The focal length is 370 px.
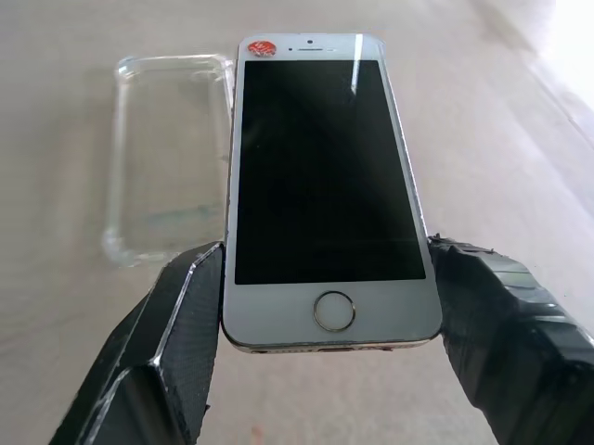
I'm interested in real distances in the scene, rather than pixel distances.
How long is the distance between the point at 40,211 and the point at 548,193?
0.887ft

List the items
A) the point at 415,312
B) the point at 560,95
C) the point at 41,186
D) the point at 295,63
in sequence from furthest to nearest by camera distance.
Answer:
the point at 560,95
the point at 41,186
the point at 295,63
the point at 415,312

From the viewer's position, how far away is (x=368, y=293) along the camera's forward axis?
0.090m

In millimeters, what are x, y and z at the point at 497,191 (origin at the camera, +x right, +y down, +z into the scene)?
(117, -18, 207)

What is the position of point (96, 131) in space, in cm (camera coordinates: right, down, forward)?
(-10.2, -4.8, 19.0)

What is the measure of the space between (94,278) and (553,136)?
0.280 metres

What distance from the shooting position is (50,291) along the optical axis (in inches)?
5.82

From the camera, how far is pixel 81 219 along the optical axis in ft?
0.543

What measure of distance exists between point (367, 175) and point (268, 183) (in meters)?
0.029

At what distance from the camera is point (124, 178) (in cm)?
17.9

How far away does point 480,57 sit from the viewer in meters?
0.268

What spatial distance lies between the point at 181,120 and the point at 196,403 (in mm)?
165

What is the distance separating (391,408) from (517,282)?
0.095 m

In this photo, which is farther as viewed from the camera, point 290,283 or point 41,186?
point 41,186

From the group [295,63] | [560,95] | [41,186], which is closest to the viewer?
[295,63]

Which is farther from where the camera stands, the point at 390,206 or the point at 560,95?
the point at 560,95

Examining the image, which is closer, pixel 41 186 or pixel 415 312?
pixel 415 312

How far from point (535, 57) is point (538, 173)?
120 mm

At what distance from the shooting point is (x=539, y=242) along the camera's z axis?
0.194 m

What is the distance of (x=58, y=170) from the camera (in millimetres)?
177

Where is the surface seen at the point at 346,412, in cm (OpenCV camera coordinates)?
(2.1, 7.3, 13.9)

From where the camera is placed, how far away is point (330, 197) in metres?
0.105

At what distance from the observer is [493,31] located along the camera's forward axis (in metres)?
0.290
